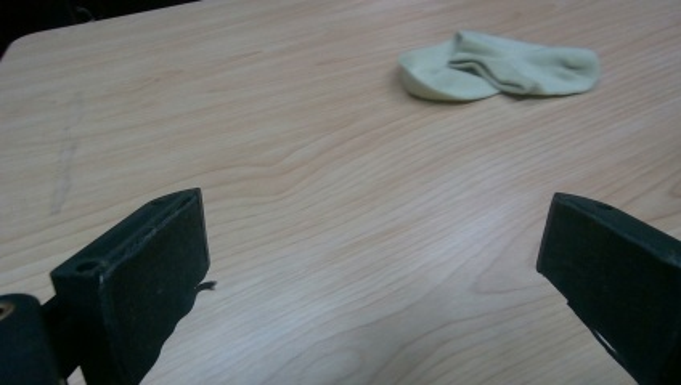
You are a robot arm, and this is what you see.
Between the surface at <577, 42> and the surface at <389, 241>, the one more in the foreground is the surface at <389, 241>.
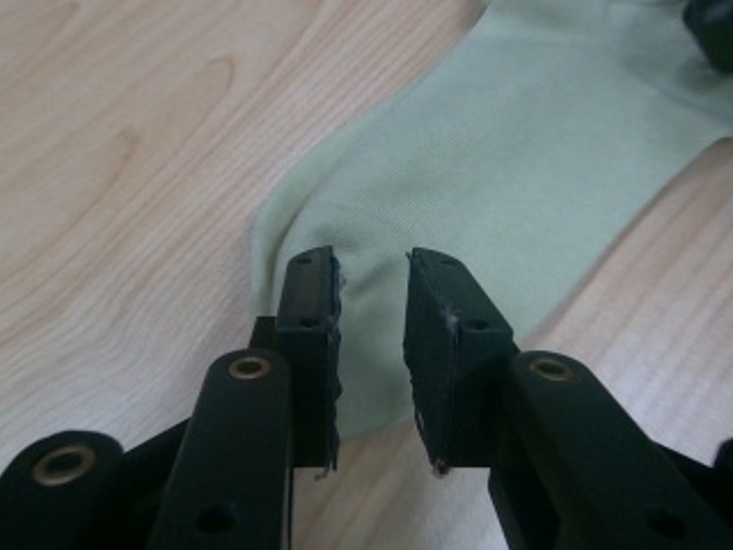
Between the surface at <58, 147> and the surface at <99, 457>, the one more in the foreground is the surface at <99, 457>.
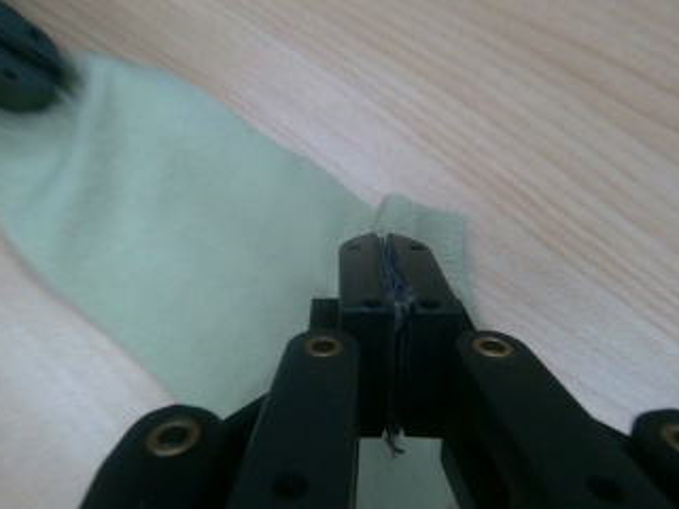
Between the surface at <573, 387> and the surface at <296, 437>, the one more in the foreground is the surface at <296, 437>.
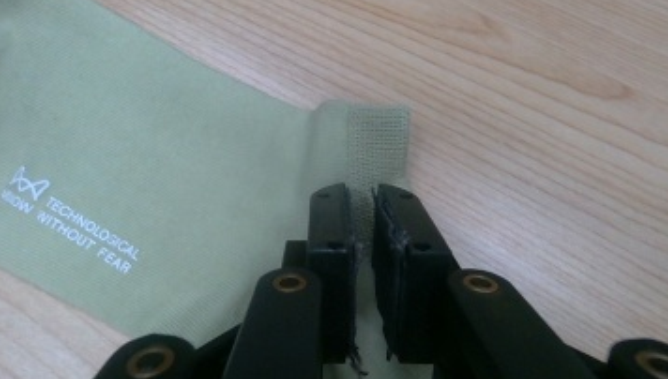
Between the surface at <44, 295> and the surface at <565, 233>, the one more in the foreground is the surface at <44, 295>.
